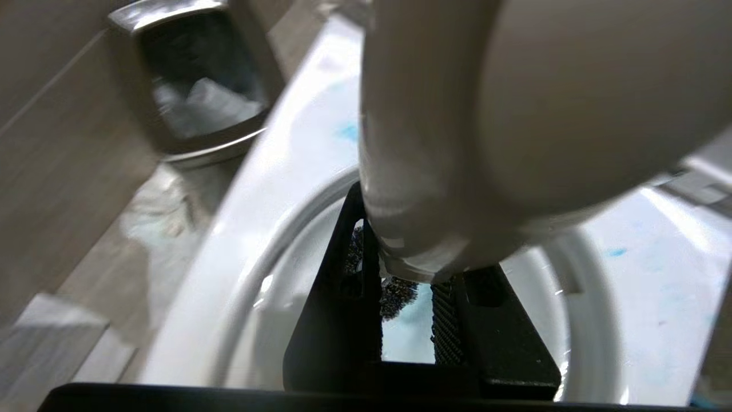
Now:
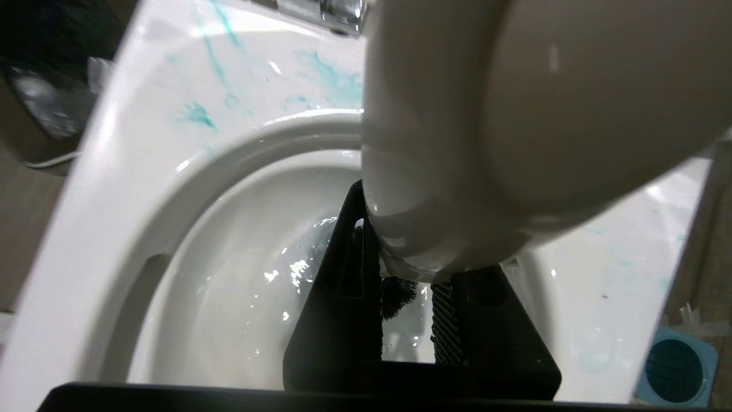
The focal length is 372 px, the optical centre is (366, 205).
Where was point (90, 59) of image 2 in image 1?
[200, 80]
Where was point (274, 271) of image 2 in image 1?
hidden
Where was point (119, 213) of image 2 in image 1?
[283, 197]
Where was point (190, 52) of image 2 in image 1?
[349, 84]
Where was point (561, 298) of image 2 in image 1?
[625, 319]
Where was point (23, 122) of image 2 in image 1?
[159, 121]
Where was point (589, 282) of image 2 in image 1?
[648, 309]
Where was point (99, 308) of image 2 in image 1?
[257, 272]
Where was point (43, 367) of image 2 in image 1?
[207, 314]
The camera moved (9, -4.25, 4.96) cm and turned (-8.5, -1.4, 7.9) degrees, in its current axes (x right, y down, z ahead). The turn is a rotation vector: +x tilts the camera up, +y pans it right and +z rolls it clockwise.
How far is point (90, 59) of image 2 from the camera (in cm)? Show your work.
Same point in image 1: (200, 80)
Lens distortion: small
Without the rotation = (200, 80) rotated by (8.5, 1.4, -7.9) degrees = (181, 42)
Shift in x = 181 − 90 = 91 px
Pixels from centre = 181 − 366 = -185 px
Depth = (focal length × move right − pixels from centre × move ahead) ÷ shift = (372 × 9 − (-185) × 4.96) ÷ 91 = (3348 − (-917.6)) ÷ 91 = 4265.6 ÷ 91 = 46.9 cm
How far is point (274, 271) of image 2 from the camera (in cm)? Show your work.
Same point in image 1: hidden, so can't triangulate
Depth by eye ≈ 36.1 cm
